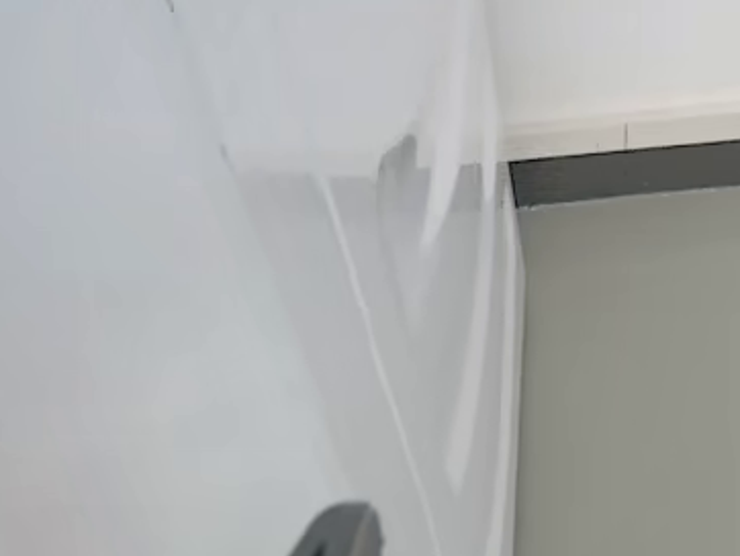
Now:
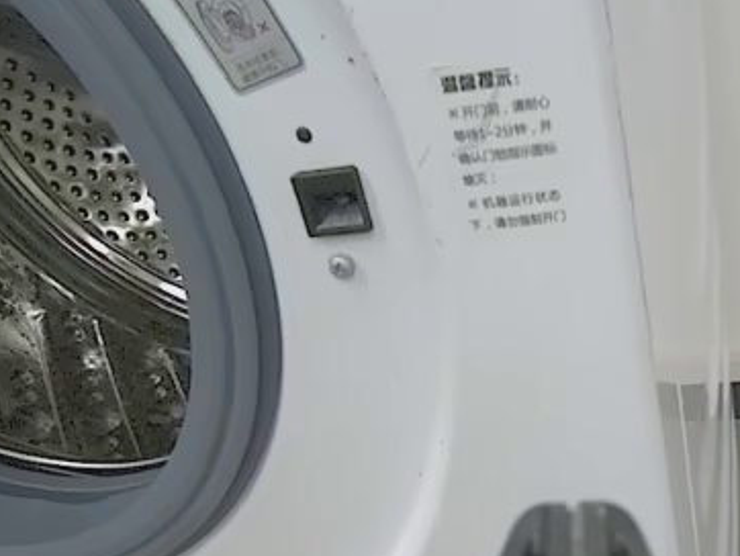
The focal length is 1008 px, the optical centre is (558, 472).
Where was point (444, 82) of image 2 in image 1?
out of view
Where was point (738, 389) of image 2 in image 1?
[518, 169]
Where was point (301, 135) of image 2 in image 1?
out of view
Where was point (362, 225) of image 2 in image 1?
out of view
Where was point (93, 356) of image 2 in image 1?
out of view
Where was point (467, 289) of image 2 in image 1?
out of view
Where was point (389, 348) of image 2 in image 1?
out of view
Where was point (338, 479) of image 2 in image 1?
out of view
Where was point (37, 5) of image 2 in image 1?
out of view
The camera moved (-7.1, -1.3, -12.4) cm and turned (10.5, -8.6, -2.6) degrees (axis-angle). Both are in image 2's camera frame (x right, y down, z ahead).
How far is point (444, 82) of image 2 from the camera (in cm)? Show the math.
In image 1: out of view, so can't triangulate
Depth ≈ 27.9 cm
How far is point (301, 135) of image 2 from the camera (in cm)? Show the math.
In image 1: out of view, so can't triangulate
Depth ≈ 31.5 cm
